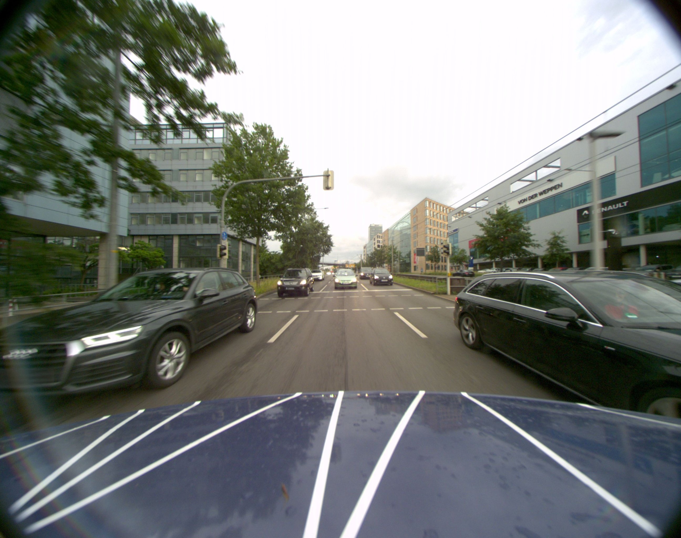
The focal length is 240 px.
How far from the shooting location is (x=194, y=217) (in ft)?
131

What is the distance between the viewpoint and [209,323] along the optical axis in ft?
14.0

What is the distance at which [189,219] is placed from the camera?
40545 mm

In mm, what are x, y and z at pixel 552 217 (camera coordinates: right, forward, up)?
(34933, 39658, 8988)

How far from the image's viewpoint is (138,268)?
121 ft

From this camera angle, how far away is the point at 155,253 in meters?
30.7

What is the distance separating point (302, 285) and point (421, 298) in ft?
21.3

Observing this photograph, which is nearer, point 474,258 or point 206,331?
point 206,331

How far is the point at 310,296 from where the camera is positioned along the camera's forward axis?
14.4m

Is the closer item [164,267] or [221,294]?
[221,294]

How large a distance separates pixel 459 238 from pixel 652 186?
136ft

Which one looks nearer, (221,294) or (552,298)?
(552,298)

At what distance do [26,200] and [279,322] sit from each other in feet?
18.8

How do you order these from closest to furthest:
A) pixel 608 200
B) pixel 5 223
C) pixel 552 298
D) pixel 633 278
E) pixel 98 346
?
pixel 98 346, pixel 552 298, pixel 5 223, pixel 633 278, pixel 608 200

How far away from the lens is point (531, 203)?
143 feet

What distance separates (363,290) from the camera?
17406 millimetres

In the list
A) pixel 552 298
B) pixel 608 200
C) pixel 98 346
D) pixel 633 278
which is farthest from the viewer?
pixel 608 200

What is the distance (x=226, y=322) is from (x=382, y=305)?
7.18 metres

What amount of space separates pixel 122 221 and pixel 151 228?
20.4m

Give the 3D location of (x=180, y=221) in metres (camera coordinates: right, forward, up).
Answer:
(-25.51, 37.78, 7.90)

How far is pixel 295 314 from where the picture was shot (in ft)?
29.9

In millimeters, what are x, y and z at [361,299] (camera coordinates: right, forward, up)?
(1078, 12854, -1464)

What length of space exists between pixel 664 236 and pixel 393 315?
38.3 m
